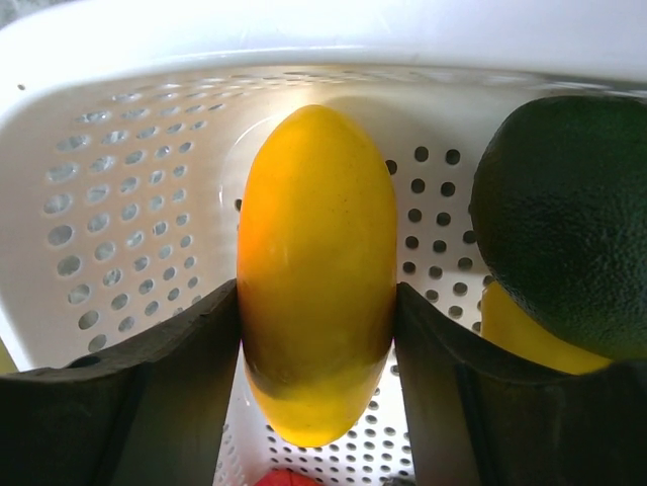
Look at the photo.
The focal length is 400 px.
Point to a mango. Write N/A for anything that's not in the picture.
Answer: (x=317, y=272)
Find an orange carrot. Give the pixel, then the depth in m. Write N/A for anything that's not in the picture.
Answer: N/A
